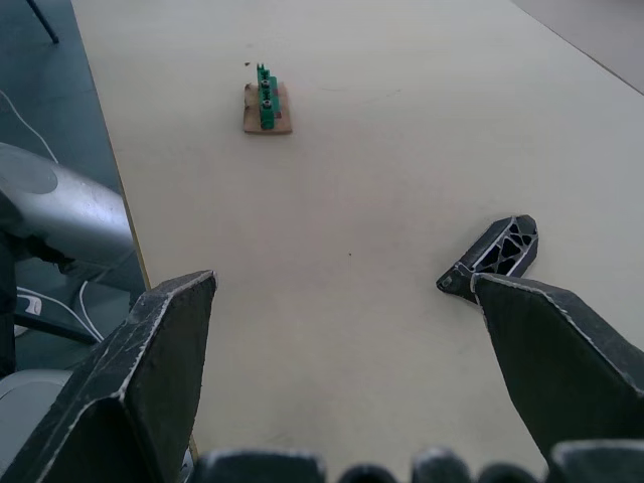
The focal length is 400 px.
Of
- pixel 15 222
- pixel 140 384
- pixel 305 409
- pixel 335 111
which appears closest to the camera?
pixel 140 384

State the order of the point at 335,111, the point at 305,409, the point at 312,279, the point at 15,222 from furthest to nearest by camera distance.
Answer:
the point at 15,222 > the point at 335,111 > the point at 312,279 > the point at 305,409

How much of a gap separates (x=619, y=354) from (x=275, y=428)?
12.4 centimetres

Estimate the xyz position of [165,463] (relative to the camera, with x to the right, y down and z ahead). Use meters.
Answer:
(-0.027, 0.038, 0.066)

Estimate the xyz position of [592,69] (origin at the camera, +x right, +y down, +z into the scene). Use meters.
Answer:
(0.224, -0.143, 0.331)

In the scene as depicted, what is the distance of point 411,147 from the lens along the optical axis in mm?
252

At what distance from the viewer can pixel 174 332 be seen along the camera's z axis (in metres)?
0.072

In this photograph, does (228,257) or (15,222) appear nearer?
(228,257)

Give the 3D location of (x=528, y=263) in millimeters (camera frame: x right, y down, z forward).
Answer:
(101, 12, 197)

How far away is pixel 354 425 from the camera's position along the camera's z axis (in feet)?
0.509

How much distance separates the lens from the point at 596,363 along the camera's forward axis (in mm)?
63

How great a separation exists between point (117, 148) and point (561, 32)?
1.284ft

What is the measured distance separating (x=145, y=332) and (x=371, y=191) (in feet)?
0.580

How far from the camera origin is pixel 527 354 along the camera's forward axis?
8.2cm

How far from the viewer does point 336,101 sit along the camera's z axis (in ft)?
0.893

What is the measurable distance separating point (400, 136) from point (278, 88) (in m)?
0.091

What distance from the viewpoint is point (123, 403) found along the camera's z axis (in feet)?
0.182

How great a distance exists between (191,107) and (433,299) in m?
0.191

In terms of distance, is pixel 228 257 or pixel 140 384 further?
pixel 228 257

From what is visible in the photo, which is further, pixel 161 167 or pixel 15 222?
pixel 15 222

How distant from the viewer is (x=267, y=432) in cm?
15.1

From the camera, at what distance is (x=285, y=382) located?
16.2 cm
